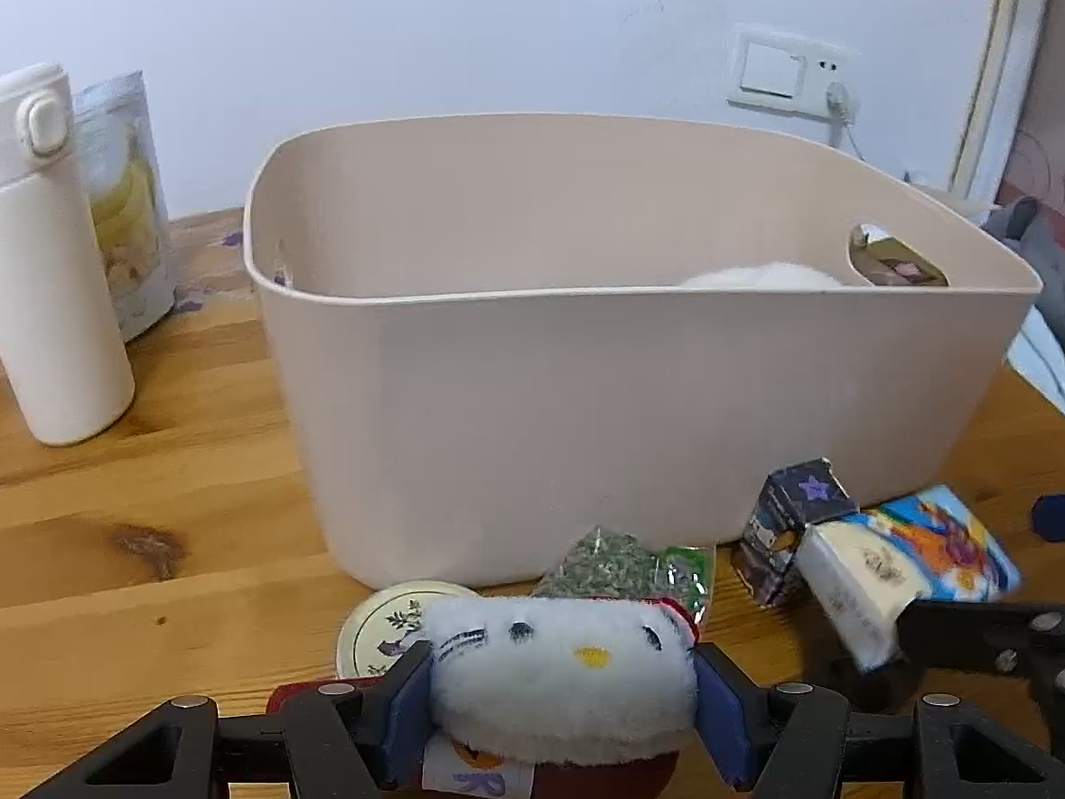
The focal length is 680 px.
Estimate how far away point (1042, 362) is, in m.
0.446
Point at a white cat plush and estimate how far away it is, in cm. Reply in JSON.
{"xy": [541, 680], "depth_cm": 12.9}
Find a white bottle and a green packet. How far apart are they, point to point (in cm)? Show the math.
White bottle: at (24, 215), depth ≈ 18.9 cm
Green packet: at (606, 561), depth ≈ 20.3 cm
Difference in the image plane ≈ 26.7 cm
Depth difference = 20.3 - 18.9 = 1.4 cm
Distance = √(difference in the image plane² + depth difference²) = √(26.7² + 1.4²) = 26.7 cm
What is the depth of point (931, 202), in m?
0.272
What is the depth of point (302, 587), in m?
0.224
